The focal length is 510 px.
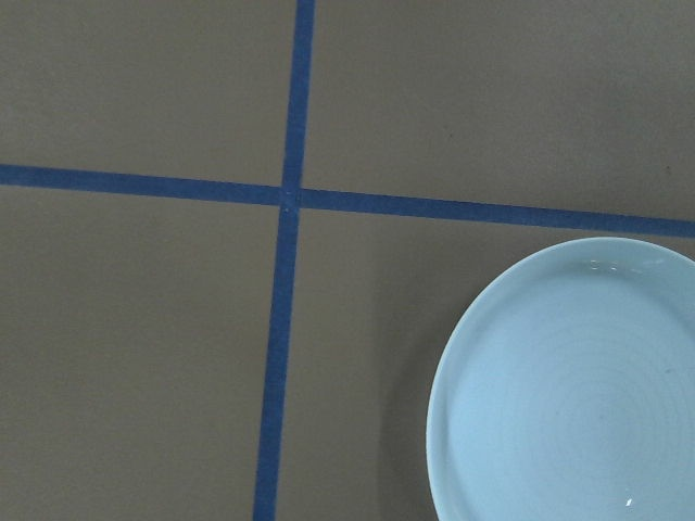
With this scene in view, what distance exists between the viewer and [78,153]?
0.712 ft

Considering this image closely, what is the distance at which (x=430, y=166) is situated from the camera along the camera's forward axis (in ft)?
0.788

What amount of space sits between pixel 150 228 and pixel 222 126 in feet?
0.181

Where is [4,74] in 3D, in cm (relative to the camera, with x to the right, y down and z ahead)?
(-14.6, -8.4, 21.7)

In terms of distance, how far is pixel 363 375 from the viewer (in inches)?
8.72

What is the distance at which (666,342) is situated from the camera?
9.55 inches

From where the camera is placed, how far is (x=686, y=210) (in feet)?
0.843

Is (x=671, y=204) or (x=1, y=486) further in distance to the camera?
(x=671, y=204)

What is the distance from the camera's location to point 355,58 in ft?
0.794

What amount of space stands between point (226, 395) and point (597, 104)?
227 millimetres

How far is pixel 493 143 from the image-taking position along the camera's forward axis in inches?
9.70

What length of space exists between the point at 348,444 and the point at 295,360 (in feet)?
0.136

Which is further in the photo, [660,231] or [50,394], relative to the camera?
[660,231]

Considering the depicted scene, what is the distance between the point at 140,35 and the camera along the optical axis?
0.749ft

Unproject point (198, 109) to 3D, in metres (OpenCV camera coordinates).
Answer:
(-0.066, -0.072, 0.227)

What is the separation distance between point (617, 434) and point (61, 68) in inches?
11.75

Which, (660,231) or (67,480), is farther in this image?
(660,231)

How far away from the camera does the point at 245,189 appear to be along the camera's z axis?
0.740 ft

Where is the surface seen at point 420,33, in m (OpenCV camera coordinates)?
(0.036, -0.116, 0.249)

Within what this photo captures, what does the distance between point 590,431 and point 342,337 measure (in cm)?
12.3

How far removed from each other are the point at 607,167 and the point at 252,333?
0.190 metres
